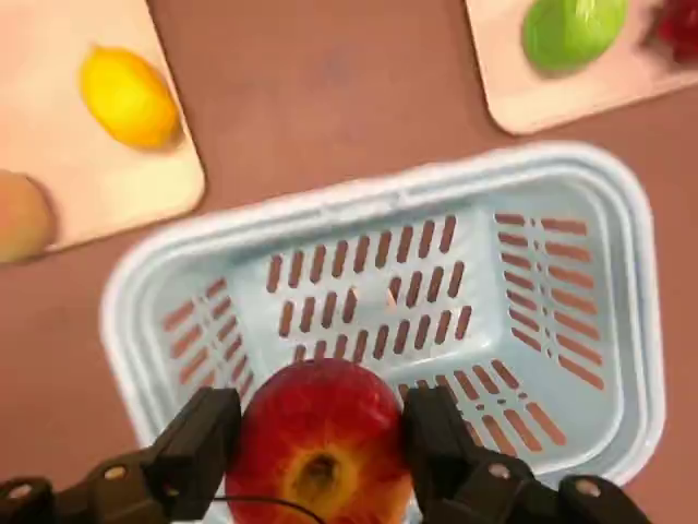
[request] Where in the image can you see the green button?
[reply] I can't find the green button in this picture.
